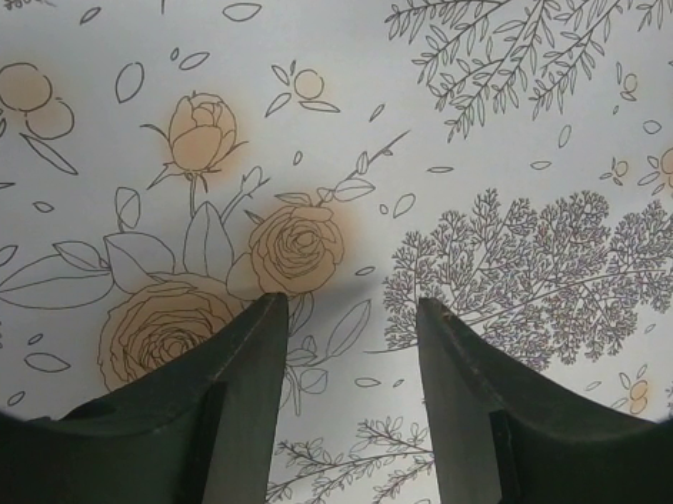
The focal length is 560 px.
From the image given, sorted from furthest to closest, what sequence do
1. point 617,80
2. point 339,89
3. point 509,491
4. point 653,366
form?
point 653,366 > point 617,80 > point 339,89 > point 509,491

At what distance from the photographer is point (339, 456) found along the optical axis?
0.181m

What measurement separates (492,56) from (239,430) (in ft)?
0.406

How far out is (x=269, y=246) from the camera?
15.1cm

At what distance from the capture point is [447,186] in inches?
6.52

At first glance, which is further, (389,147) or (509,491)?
(389,147)

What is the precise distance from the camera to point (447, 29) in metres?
0.151

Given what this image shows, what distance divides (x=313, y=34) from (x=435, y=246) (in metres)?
0.071

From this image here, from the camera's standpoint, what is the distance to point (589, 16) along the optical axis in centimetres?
16.6

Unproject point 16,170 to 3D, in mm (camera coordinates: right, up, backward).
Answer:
(-71, 18, -125)

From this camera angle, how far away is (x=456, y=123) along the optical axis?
160 millimetres

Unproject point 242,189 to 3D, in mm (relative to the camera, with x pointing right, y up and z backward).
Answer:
(-24, 16, -144)

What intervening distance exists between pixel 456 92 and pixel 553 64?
35 millimetres

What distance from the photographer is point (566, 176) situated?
0.181 m

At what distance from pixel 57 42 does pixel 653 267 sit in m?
0.209

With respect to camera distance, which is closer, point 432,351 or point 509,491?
point 509,491

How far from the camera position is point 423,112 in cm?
15.5

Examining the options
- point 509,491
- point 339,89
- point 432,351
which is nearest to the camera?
point 509,491

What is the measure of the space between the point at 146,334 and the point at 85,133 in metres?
0.052

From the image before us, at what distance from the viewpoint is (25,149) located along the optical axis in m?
0.124

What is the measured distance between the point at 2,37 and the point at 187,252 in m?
0.061

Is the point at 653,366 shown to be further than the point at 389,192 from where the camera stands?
Yes

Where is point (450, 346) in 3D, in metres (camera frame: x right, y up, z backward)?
(0.021, -0.018, -0.104)
